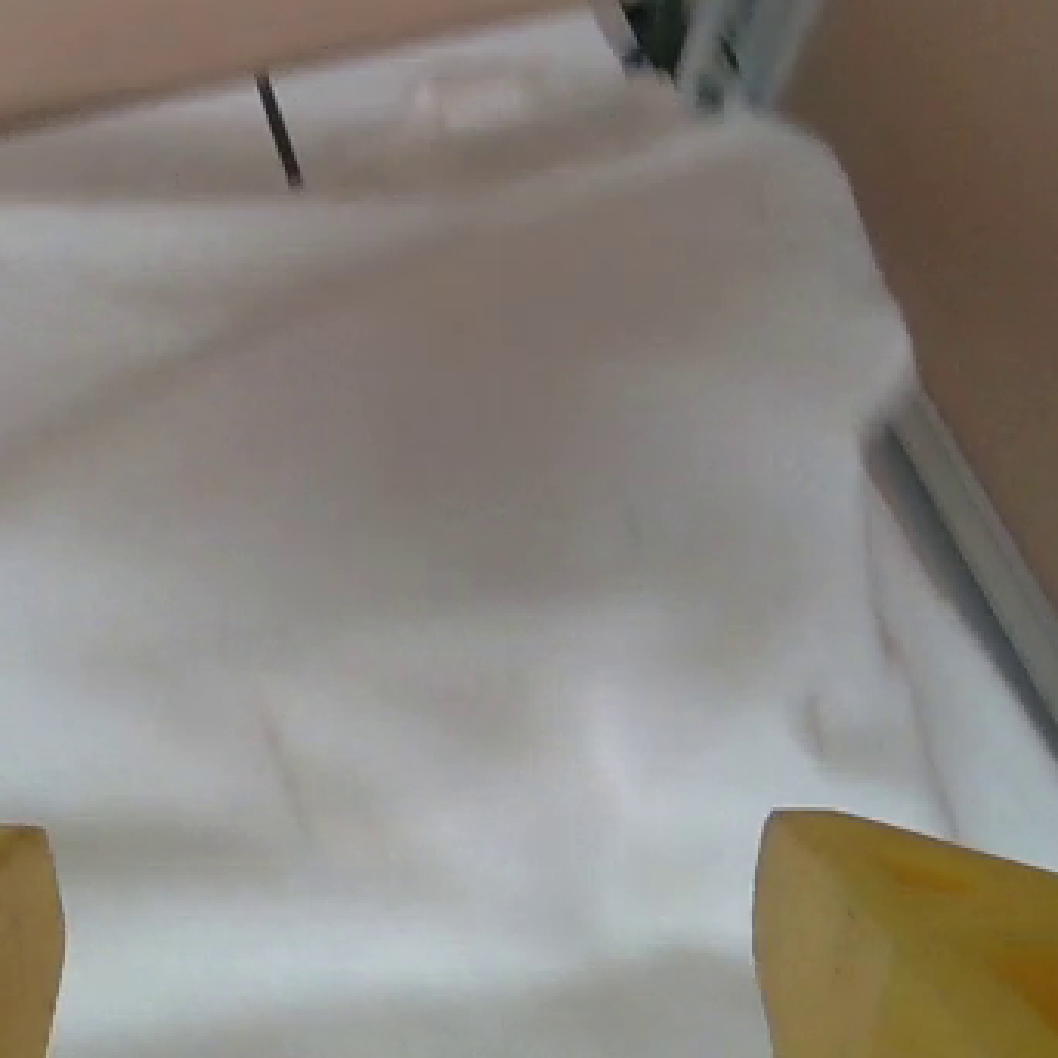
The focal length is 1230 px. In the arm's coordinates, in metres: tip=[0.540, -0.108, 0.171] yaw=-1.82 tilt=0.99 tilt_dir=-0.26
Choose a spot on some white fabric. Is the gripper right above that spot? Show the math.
White fabric: at (382, 561)
Spot straight below the gripper: (394, 1023)
Gap right in the image ≈ -0.001 m
Gap up in the image ≈ 0.081 m
Image right, in the arm's axes = (cos(yaw), sin(yaw)) = (cos(-1.82), sin(-1.82)) = (-0.247, -0.969)
Image up, in the arm's axes = (-sin(yaw), cos(yaw)) = (0.969, -0.247)
Move = gap right * image right + gap up * image up = -0.001 * (-0.247, -0.969) + 0.081 * (0.969, -0.247) = (0.079, -0.019) m
Target = tip + move = (0.540, -0.108) + (0.079, -0.019) = (0.619, -0.127) m
Distance to move = sqrt(0.079^2 + (-0.019)^2) = 0.081 m
Lined up (within 0.02 m)? 0.081 >= 0.02, so no
